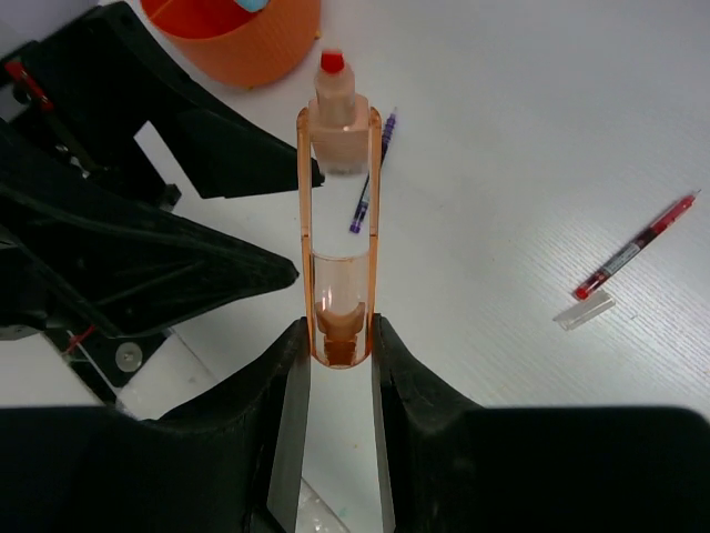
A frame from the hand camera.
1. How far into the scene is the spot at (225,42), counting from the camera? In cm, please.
Around 35.8 cm.
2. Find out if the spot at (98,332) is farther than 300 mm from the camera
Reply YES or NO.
YES.
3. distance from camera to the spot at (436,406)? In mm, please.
Around 75 mm.
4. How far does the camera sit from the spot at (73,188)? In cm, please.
Around 15.0 cm.
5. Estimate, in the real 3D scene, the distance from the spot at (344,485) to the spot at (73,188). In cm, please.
Around 32.1 cm.
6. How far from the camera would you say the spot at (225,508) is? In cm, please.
Around 6.1 cm.
